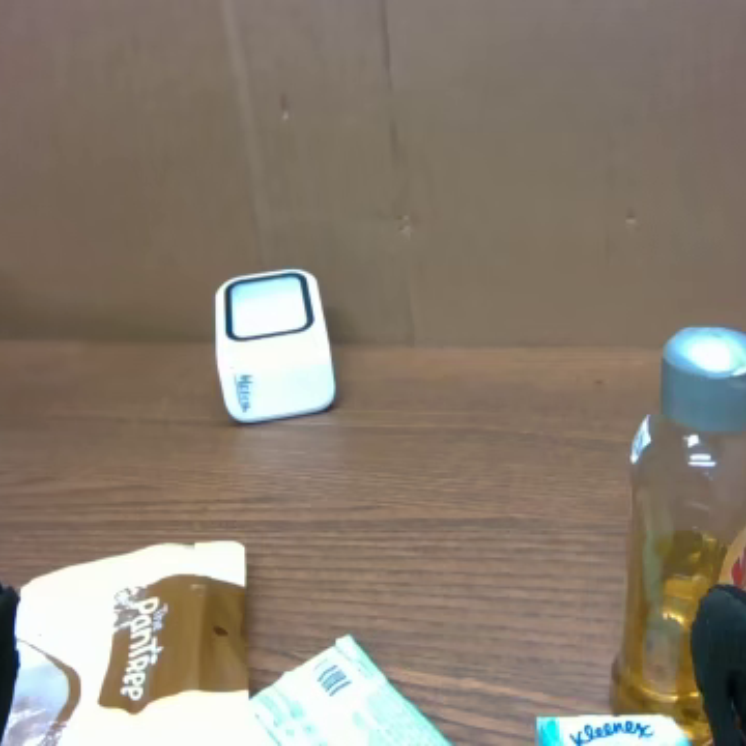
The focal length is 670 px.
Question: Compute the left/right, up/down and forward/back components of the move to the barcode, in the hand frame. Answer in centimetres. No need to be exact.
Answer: left by 2 cm; down by 17 cm; forward by 13 cm

